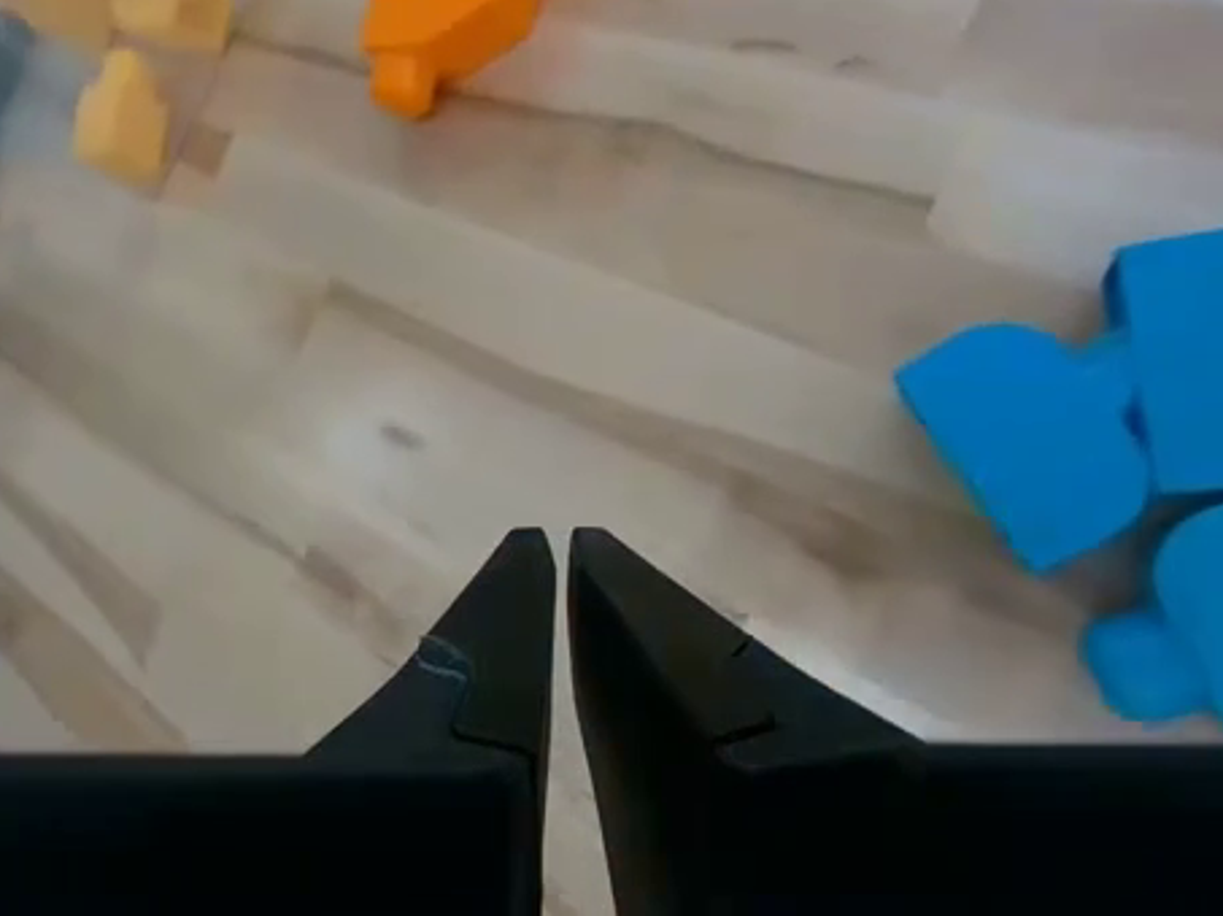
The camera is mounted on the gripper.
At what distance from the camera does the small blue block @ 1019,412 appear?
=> about 23.1cm
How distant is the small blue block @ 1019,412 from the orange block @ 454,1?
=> about 24.7cm
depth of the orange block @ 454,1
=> about 33.9cm
